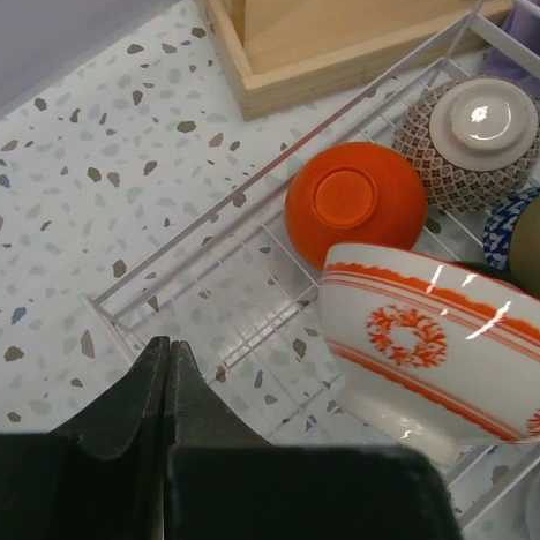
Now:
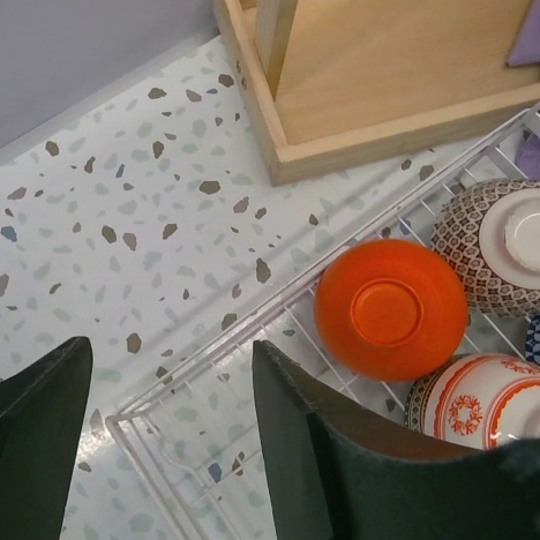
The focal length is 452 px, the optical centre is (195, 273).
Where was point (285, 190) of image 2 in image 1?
[257, 124]
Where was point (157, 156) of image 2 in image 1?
[137, 103]
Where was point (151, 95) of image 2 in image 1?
[130, 50]
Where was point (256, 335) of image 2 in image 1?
[236, 252]
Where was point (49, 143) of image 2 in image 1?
[37, 100]
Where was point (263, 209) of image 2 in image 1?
[237, 142]
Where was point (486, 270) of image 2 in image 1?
[438, 159]
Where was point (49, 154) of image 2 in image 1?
[37, 109]
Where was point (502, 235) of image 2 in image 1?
[448, 121]
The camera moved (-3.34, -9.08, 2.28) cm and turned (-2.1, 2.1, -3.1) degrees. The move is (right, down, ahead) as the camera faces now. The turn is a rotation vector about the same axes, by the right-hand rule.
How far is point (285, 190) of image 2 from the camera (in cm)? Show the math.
Same point in image 1: (257, 124)
Lens distortion: small
Corrected for the turn = (257, 124) rotated by (2.1, -2.1, 3.1) degrees = (249, 109)
Disparity in y = 109 - 190 = -81 px
Pixels from centre = 109 - 273 = -164 px
Depth = (focal length × move down - pixels from centre × move ahead) / disparity = (452 × (-9.08) - (-164) × 2.28) / (-81) = (-4104.16 - (-373.92)) / (-81) = -3730.24 / (-81) = 46.1 cm
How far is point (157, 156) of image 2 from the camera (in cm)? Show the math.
Same point in image 1: (137, 103)
Lens distortion: small
Corrected for the turn = (137, 103) rotated by (2.1, -2.1, 3.1) degrees = (129, 79)
Disparity in y = 79 - 156 = -77 px
Pixels from centre = 79 - 273 = -194 px
Depth = (focal length × move down - pixels from centre × move ahead) / disparity = (452 × (-9.08) - (-194) × 2.28) / (-77) = (-4104.16 - (-442.32)) / (-77) = -3661.84 / (-77) = 47.6 cm
